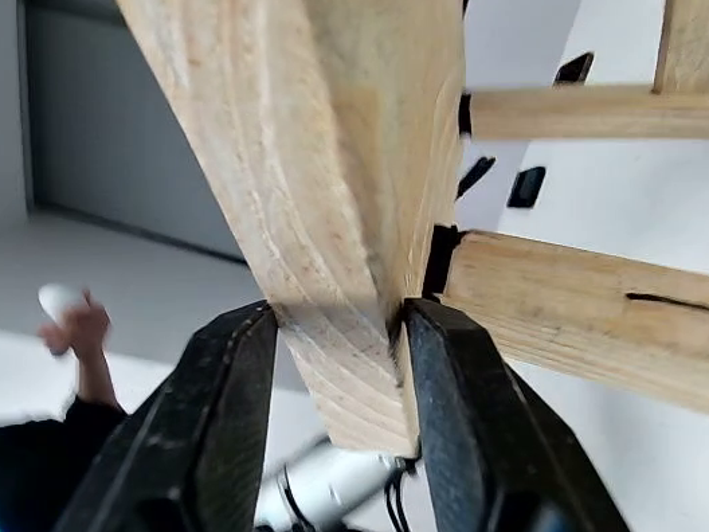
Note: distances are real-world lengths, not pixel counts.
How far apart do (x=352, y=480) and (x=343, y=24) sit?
1.124ft

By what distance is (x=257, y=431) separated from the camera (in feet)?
0.244

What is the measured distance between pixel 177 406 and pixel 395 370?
0.060 meters

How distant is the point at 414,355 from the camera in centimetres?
8.9

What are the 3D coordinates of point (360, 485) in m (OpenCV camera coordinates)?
(0.005, 0.184, 0.330)

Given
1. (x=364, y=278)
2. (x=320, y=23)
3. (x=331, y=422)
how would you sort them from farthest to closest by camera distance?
(x=331, y=422)
(x=364, y=278)
(x=320, y=23)

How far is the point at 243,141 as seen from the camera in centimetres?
6.7

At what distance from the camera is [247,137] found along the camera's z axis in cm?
6.7

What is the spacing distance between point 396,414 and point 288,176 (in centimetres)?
8.4

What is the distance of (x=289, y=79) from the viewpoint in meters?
0.061

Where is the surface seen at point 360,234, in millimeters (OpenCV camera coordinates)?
(1, -6, 74)

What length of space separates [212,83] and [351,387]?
0.275ft

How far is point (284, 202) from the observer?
0.238 ft

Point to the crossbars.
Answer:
(596, 304)

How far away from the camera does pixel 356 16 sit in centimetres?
6.4

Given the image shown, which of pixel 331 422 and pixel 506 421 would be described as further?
pixel 331 422

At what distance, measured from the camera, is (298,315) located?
93mm

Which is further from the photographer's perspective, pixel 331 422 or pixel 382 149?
pixel 331 422
